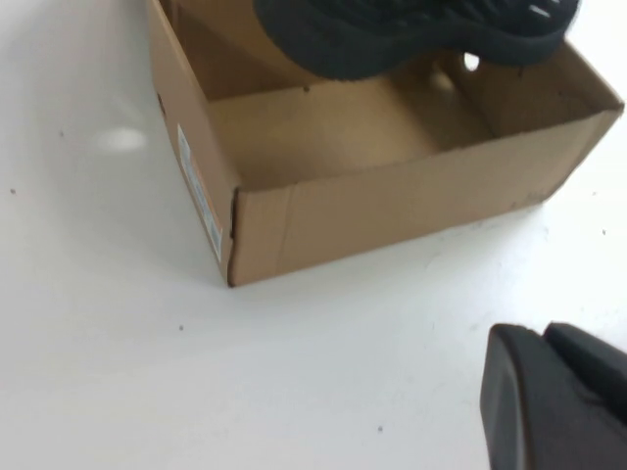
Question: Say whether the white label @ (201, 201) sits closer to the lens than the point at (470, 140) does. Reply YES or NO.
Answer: YES.

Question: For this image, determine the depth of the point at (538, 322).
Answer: The camera is 48.1 cm from the point at (538, 322).

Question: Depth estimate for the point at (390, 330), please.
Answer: It's roughly 45.8 cm from the lens.

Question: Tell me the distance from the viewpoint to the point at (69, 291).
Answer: Somewhere near 43.8 cm.

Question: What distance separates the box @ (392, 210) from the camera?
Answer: Looks like 44.1 cm.

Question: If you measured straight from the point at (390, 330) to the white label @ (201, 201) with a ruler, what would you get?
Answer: It comes to 17.6 cm.

